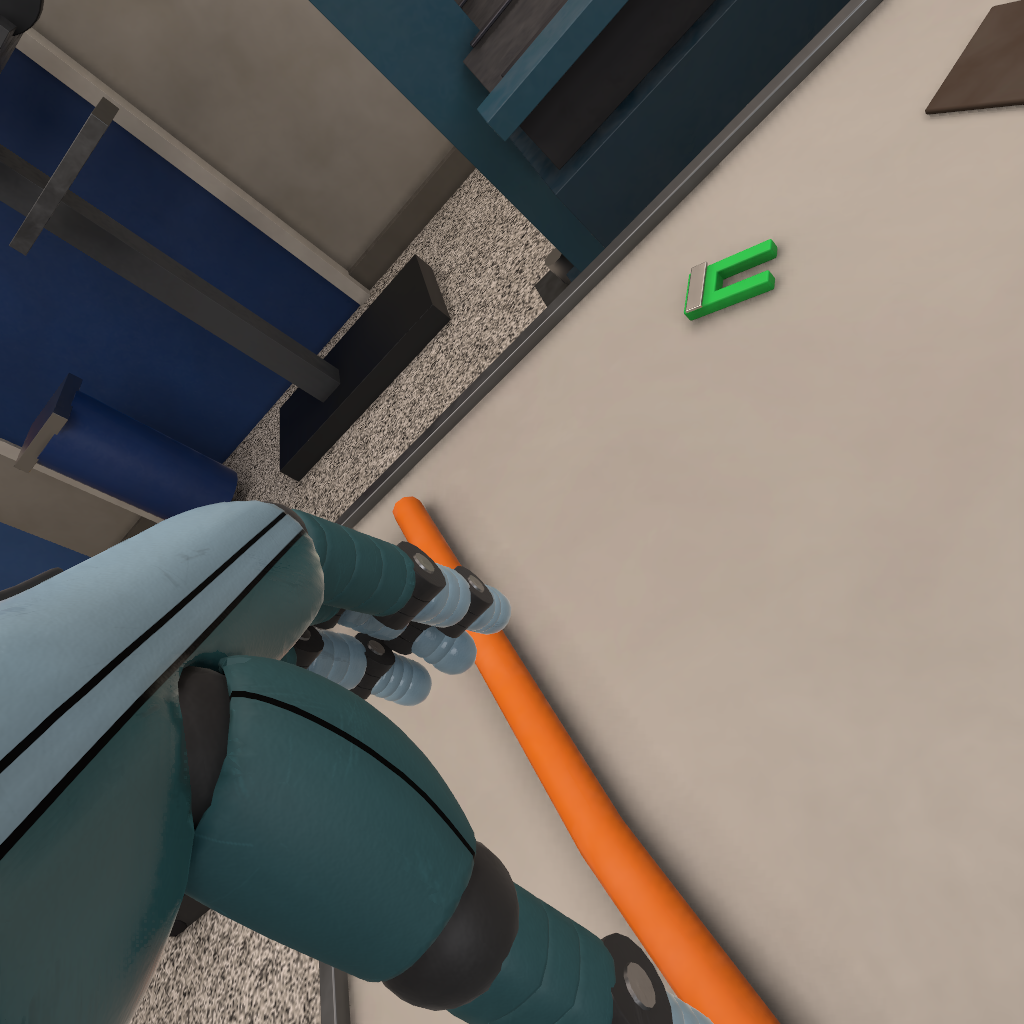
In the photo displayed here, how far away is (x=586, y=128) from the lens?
118.9cm

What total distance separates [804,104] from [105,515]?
176.46 inches

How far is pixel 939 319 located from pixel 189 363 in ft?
12.510

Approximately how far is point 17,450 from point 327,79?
94.33 inches

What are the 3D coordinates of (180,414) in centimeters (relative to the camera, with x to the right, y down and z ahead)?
(-173.3, -51.0, 388.6)

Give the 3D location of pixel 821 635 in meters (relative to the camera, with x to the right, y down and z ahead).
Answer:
(0.175, 0.070, 0.421)

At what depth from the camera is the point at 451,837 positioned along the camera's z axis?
85 millimetres

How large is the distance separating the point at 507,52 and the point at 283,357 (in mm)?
2013

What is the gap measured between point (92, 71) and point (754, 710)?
3593 mm

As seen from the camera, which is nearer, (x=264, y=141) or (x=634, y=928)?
(x=634, y=928)

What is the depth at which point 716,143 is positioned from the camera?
0.678 metres

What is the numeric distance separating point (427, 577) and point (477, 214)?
333.2 cm

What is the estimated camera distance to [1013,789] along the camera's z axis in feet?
1.079

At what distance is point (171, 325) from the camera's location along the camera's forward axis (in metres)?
3.573

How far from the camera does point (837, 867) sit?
36.3 cm

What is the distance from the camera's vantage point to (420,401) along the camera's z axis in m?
2.810

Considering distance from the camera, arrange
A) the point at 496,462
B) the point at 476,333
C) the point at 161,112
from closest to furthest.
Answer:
the point at 496,462 < the point at 476,333 < the point at 161,112

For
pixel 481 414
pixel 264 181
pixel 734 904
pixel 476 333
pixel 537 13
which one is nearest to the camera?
pixel 734 904

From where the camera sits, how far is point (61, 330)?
3.470m

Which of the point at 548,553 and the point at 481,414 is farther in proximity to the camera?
the point at 481,414

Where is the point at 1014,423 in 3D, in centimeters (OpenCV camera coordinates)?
(26.9, -4.7, 39.8)

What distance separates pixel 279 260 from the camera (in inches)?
137.45

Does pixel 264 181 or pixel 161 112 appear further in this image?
pixel 264 181
